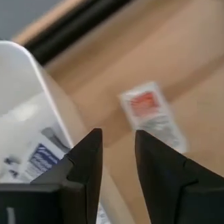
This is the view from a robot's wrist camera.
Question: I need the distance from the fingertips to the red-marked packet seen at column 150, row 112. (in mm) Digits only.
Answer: 76

